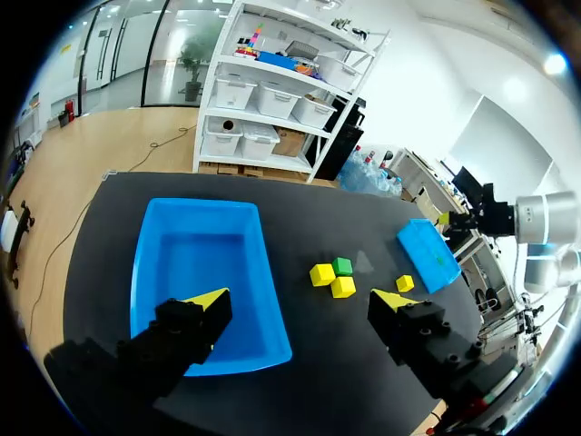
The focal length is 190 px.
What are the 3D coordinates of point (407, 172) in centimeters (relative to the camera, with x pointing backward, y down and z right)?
(-268.6, -81.4, 175.2)

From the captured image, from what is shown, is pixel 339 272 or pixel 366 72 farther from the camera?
pixel 366 72

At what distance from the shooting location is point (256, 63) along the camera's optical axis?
0.908m

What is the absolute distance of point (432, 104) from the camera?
191.3 centimetres

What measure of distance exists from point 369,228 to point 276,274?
1.045 feet

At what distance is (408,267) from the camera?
1.553ft

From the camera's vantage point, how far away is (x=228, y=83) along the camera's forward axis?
0.960m

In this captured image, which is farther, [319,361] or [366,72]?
[366,72]

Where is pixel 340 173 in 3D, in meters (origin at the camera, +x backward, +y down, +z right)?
(-2.071, -0.542, 0.466)

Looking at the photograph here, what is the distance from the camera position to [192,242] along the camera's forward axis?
0.914ft

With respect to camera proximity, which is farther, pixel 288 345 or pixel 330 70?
pixel 330 70

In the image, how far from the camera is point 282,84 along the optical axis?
145.1 centimetres

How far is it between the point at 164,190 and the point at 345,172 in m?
1.926

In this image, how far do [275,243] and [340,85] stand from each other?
1448 mm

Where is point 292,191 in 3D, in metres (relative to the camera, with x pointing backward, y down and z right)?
(-0.478, -0.078, -0.017)

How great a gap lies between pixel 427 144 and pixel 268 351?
137.09 inches

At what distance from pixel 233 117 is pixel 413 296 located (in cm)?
141.0

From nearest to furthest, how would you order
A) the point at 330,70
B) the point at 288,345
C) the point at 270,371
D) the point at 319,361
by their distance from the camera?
the point at 288,345 < the point at 270,371 < the point at 319,361 < the point at 330,70

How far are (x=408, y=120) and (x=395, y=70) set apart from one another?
2.610 ft

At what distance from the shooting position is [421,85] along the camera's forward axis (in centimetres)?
168.8

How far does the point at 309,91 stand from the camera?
5.163ft

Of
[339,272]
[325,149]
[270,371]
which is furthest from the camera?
[325,149]

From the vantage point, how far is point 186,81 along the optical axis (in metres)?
1.600
